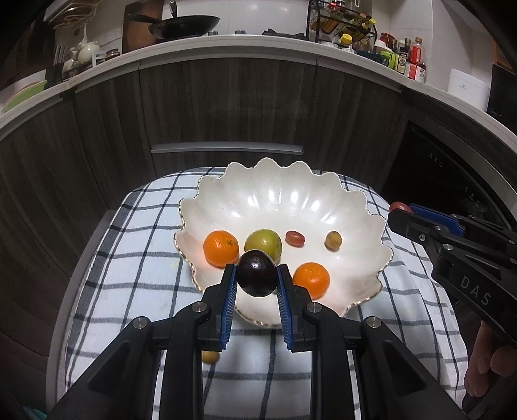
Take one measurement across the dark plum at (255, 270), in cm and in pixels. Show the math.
True span: about 3.0 cm
Endpoints: (252, 249), (260, 297)
Span in pixels = sqrt((260 - 252)^2 + (297 - 249)^2) = 49 px
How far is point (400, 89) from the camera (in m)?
0.474
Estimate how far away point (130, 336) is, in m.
0.053
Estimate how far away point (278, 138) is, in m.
0.664
